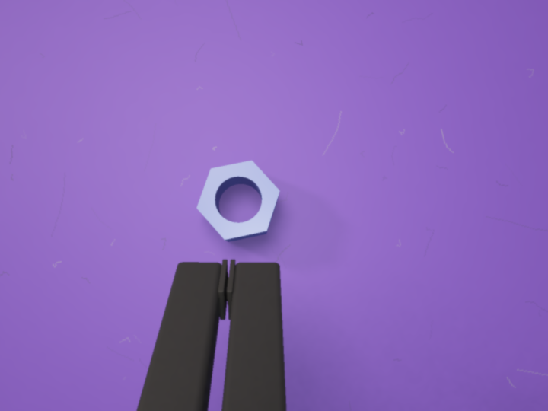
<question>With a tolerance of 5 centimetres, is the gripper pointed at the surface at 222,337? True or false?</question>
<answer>false</answer>
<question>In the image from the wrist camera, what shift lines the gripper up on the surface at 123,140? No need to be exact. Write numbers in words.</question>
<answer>left by six centimetres; up by one centimetre</answer>
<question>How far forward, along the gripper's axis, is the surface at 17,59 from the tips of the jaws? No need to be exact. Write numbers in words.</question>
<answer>eleven centimetres</answer>
